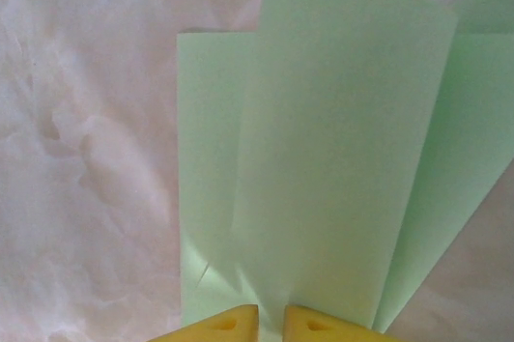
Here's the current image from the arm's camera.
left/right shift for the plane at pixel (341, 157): 0.5 inches right.
